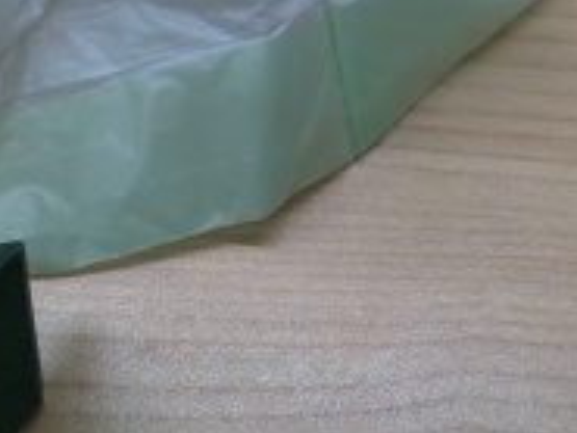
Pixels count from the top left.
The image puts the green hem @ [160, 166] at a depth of 10.9 centimeters.
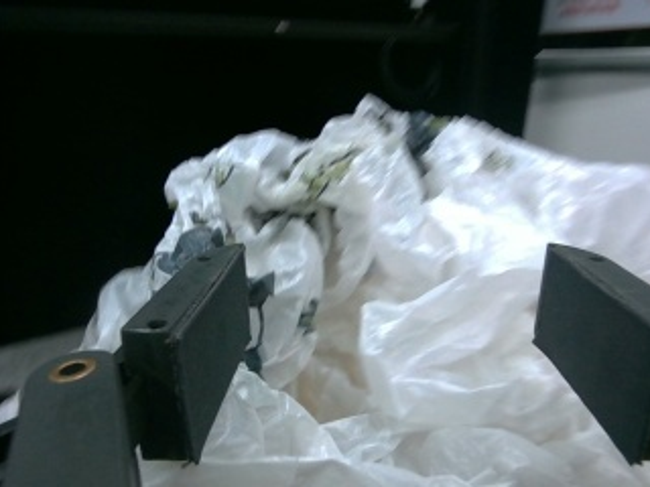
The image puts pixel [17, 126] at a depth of 114.6 centimeters.
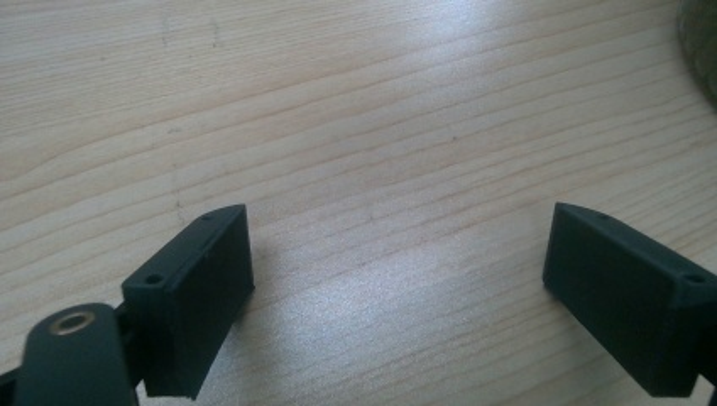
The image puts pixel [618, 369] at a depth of 9.3 centimeters.
